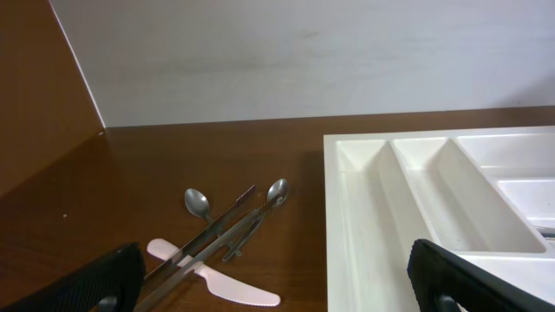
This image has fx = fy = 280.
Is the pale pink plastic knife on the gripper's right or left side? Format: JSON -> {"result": "left"}
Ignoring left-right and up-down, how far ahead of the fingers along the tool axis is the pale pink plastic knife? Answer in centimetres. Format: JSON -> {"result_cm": 11.8}
